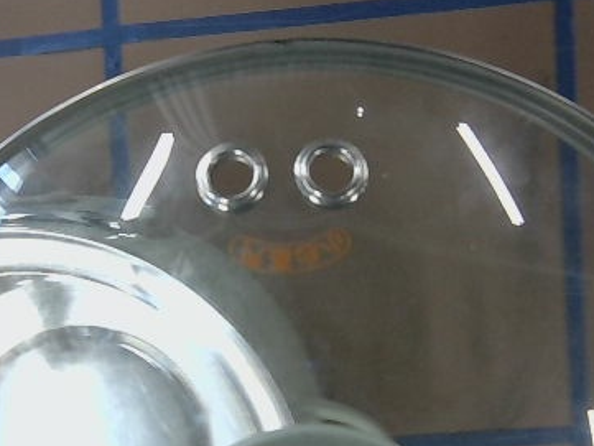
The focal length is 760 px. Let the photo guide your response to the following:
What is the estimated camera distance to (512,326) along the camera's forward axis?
37.5 cm

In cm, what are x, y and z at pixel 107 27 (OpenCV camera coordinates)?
(-10.4, -10.7, 41.6)

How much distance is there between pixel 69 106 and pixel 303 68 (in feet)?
0.215

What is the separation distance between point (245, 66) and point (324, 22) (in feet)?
0.697

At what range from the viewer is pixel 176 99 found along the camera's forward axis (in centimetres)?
21.6

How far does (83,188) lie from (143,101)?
3.1 cm

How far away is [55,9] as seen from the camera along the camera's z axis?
0.416m

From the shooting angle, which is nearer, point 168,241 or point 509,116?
point 509,116

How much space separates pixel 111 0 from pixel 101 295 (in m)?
0.235

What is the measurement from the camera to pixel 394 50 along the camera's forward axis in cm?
21.1

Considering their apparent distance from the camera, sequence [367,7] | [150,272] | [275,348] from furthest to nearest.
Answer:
1. [367,7]
2. [275,348]
3. [150,272]

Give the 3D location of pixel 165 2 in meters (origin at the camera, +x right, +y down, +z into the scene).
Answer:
(-0.072, -0.120, 0.415)

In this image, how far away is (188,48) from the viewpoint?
1.367 feet

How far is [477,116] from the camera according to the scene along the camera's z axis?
227 mm

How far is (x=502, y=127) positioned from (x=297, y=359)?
106 millimetres

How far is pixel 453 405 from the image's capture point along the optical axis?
37.9cm

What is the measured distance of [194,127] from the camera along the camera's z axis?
223mm

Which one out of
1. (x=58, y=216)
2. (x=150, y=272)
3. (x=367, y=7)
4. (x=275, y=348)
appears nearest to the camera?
(x=58, y=216)

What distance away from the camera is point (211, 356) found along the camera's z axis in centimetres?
24.7

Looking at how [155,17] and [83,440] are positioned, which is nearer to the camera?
[83,440]

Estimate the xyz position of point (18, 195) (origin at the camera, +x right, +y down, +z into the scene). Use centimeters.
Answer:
(-7.7, -0.8, 20.8)

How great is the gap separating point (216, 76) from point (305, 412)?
0.365 ft

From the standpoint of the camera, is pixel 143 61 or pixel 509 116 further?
pixel 143 61
